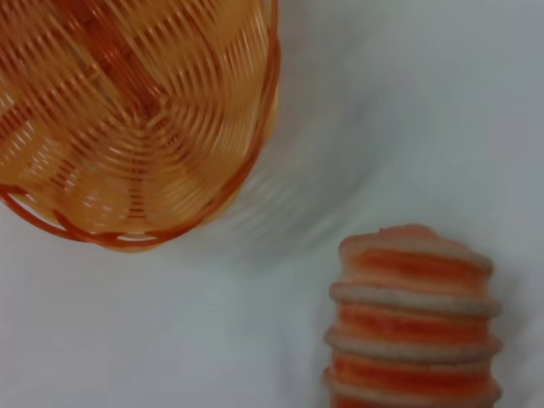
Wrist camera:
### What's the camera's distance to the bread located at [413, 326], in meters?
Approximately 0.164m.

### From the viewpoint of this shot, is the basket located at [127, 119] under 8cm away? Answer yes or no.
No

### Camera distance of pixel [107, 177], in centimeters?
It's roughly 19.2cm from the lens.

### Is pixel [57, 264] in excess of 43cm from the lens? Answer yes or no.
No

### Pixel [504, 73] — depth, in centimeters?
Estimated at 20.5cm.

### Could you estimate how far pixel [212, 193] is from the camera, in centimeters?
About 17.3cm from the camera.

